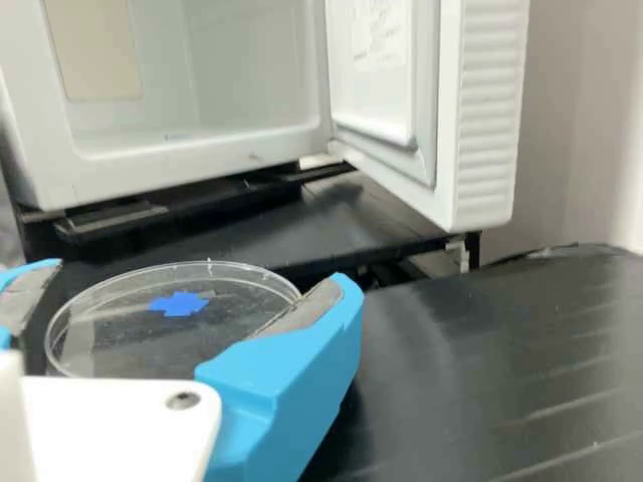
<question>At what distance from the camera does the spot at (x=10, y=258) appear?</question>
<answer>about 32.1 cm</answer>
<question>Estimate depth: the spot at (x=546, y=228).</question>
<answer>about 37.0 cm</answer>
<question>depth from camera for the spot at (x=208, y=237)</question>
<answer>about 37.1 cm</answer>
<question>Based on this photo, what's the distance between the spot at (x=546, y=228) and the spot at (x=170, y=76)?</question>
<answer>about 56.4 cm</answer>
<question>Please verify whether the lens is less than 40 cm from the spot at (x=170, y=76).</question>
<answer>no</answer>
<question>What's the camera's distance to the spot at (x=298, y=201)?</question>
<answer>about 45.9 cm</answer>
